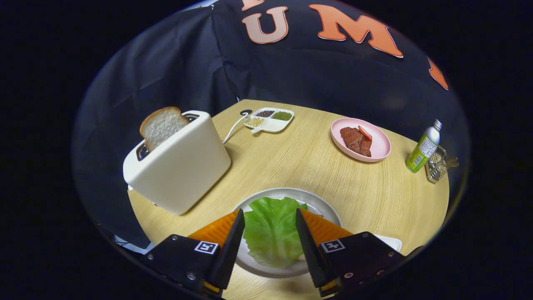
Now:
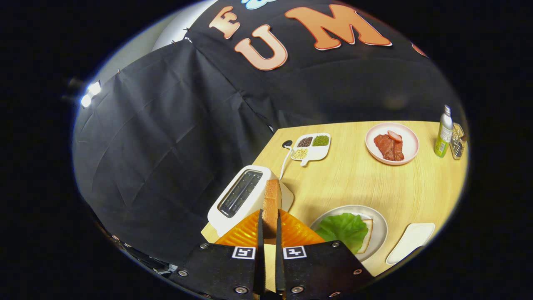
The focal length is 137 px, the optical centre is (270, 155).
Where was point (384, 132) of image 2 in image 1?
[355, 126]
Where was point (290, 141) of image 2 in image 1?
[250, 111]
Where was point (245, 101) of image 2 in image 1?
[223, 67]
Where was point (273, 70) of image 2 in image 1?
[264, 45]
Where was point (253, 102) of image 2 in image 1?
[230, 69]
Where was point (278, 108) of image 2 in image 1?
[253, 82]
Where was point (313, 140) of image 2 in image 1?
[274, 113]
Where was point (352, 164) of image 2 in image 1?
[309, 145]
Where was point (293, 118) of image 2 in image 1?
[263, 95]
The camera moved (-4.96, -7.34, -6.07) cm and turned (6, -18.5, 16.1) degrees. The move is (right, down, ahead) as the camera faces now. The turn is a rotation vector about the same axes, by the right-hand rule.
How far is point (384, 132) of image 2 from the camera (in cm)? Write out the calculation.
Same point in image 1: (355, 126)
Lens distortion: too large to triangulate
Estimated depth ~ 36.4 cm
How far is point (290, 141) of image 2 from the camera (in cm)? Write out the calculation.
Same point in image 1: (250, 111)
Lens distortion: too large to triangulate
Estimated depth ~ 65.9 cm
